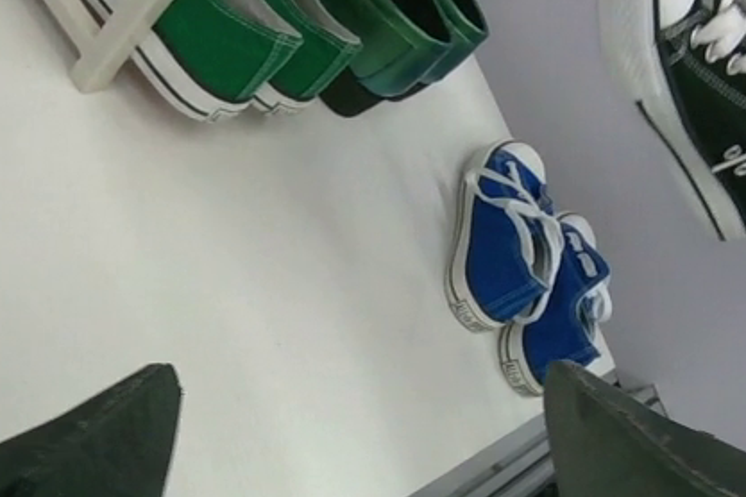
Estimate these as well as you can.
Q1. Are my finger tips less than 1 meter off from the blue sneaker seen at 510,240?
A1. Yes

Q2. Are my finger tips less than 0.7 meters off from the black sneaker seen at 725,83?
A2. Yes

